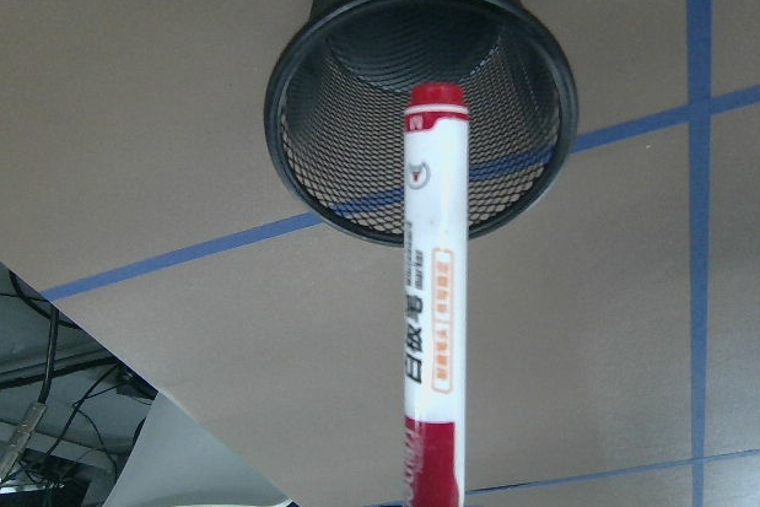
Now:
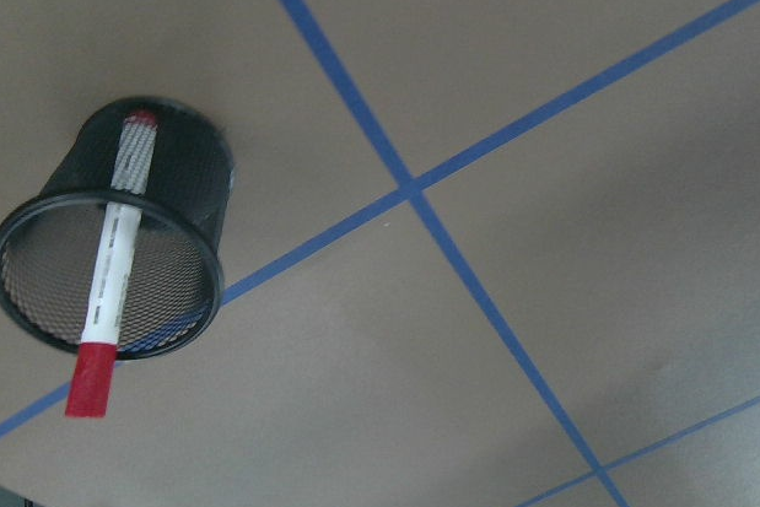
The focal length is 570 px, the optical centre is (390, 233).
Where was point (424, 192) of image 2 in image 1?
[712, 117]
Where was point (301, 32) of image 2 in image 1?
out of view
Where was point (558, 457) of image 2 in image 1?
[669, 441]
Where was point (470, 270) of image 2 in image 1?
[706, 225]
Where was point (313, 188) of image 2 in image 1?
[588, 80]
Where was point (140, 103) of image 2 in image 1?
out of view
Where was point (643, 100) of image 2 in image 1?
out of view
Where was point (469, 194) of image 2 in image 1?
out of view
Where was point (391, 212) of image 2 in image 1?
[659, 134]
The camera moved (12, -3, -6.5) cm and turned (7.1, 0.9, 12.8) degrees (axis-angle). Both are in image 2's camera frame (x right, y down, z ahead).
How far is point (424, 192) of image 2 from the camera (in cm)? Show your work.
Match in image 1: (712, 117)
Lens distortion: small
Corrected for the turn = (712, 117) rotated by (-7.1, -0.9, -12.8) degrees = (668, 124)
Disparity in x = 668 - 424 = 244 px
Pixels from centre = 668 - 390 = 278 px
Depth = (focal length * move right - pixels from centre * move ahead) / disparity = (570 * 12 - 278 * (-6.5)) / 244 = (6840 - (-1807)) / 244 = 8647 / 244 = 35.4 cm
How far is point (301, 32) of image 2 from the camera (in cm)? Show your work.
Match in image 1: out of view, so can't triangulate
Depth by eye ≈ 28.7 cm
